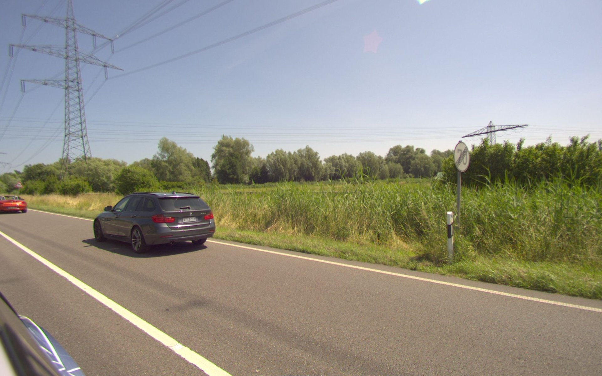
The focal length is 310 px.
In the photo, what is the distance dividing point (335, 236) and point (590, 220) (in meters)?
5.73

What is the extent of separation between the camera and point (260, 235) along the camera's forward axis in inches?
383

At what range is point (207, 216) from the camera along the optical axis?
6.42m

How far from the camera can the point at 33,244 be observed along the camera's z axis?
29.6 ft

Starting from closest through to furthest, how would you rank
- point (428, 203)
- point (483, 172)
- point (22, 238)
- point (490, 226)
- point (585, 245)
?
point (585, 245), point (490, 226), point (428, 203), point (22, 238), point (483, 172)

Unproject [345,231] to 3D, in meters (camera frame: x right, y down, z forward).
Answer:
(1.40, 1.25, 9.00)

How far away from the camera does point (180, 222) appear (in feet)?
20.2

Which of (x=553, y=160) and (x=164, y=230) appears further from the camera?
(x=553, y=160)

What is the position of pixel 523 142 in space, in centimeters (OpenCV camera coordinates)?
(973, -185, 1342)

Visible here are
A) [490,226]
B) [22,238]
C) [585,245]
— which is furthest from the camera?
[22,238]

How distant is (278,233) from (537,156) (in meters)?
11.2

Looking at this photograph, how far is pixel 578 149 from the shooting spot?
12.2 meters

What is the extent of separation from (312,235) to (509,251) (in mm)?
5249

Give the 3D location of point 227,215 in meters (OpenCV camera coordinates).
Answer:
(-1.48, 0.59, 6.76)

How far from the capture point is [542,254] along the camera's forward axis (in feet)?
20.7

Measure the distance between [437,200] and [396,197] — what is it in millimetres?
1127

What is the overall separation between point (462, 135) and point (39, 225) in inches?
698

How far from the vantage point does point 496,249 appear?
24.0 feet

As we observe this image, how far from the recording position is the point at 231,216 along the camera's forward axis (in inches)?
270

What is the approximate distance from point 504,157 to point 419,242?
7907 millimetres

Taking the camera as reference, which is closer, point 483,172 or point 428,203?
point 428,203

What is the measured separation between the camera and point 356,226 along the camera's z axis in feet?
30.6
